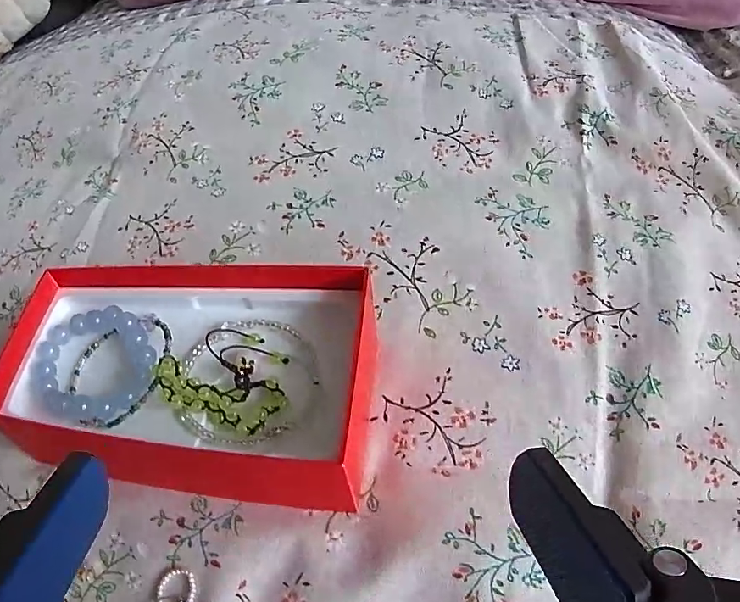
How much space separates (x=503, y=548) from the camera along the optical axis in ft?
0.634

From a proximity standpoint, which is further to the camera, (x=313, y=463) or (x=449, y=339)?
(x=449, y=339)

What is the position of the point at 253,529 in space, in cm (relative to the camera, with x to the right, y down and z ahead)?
(-4.9, 9.9, 20.6)

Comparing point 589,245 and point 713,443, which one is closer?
point 713,443

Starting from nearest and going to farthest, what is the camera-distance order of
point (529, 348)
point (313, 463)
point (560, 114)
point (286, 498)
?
point (313, 463)
point (286, 498)
point (529, 348)
point (560, 114)

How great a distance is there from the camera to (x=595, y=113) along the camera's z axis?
33.1cm

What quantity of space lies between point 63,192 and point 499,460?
369 mm

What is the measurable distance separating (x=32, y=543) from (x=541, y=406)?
21.8 centimetres

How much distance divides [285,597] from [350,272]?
0.141 m

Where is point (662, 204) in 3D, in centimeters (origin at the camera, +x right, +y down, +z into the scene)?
(19.3, -6.3, 30.0)

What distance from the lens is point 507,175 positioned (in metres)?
0.330

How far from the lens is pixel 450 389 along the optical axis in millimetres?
245

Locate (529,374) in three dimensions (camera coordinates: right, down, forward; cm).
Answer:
(7.9, 3.5, 24.7)

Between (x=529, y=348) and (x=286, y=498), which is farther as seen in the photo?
(x=529, y=348)

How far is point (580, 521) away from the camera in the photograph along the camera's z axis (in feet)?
0.270

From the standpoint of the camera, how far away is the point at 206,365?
226 millimetres

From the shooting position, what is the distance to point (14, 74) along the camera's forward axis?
0.493m

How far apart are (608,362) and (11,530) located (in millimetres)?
259

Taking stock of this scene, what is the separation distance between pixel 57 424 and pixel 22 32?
69.1 centimetres

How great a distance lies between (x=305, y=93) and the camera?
1.224 feet

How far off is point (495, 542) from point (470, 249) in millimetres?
159

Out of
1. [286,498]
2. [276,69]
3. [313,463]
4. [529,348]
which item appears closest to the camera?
[313,463]

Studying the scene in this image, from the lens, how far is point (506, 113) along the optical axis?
0.348 metres
